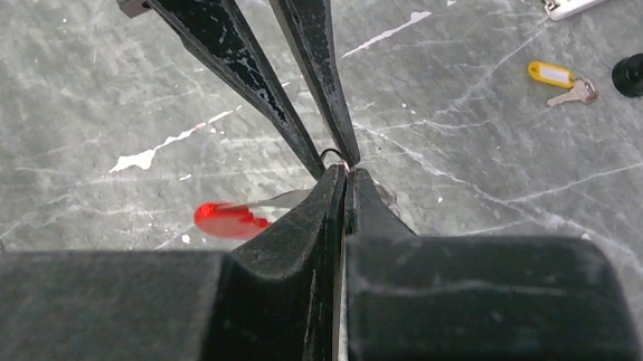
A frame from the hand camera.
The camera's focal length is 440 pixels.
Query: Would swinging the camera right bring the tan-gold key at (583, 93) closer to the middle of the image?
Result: Yes.
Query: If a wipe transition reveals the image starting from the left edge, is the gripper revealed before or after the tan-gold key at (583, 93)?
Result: Before.
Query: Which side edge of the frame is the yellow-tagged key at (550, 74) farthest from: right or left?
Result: Left.
